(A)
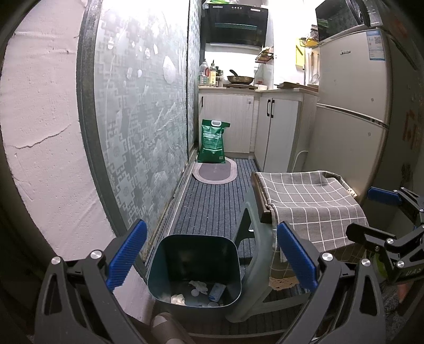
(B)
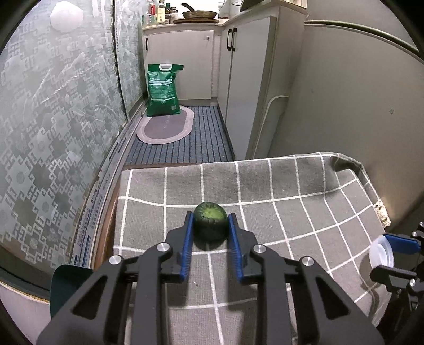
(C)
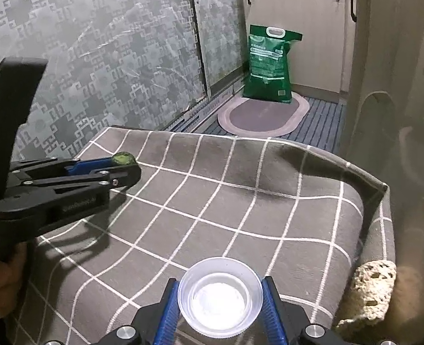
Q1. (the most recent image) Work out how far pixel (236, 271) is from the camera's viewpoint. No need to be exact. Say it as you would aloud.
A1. twelve centimetres

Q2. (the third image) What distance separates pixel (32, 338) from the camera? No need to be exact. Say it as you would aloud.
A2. thirteen centimetres

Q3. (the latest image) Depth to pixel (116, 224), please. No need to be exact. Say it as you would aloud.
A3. nineteen centimetres

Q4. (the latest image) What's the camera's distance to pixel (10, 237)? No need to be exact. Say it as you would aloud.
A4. ten centimetres

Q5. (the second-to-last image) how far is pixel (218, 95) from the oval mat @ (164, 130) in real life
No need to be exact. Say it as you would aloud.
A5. fifty-two centimetres

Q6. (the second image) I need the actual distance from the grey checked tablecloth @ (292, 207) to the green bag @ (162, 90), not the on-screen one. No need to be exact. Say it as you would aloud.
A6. one hundred twenty centimetres

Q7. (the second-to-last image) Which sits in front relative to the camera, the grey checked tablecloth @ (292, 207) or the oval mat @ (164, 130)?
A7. the grey checked tablecloth

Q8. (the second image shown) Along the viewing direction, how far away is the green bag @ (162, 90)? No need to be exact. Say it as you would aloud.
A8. one hundred four centimetres

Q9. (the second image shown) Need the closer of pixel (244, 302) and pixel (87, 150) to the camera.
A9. pixel (244, 302)

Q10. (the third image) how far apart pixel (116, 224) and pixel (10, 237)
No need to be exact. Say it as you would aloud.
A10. ten centimetres

